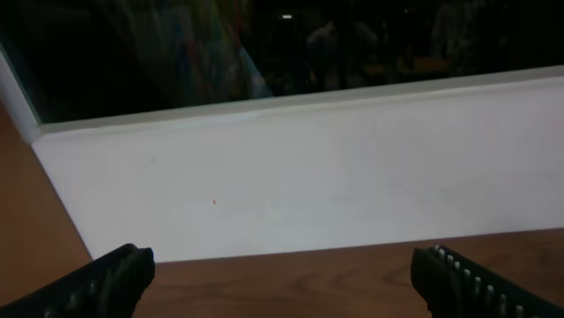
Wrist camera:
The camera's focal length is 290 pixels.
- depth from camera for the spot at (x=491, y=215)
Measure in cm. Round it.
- Somewhere near 67 cm.
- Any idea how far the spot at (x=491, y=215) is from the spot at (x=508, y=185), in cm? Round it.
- That's roughly 8 cm.
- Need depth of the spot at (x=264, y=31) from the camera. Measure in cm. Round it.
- About 55 cm from the camera.
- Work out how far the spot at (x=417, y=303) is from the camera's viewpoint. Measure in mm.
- It's roughly 557 mm from the lens.
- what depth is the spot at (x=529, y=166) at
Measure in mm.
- It's 618 mm away.
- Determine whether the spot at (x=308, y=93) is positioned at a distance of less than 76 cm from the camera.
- yes
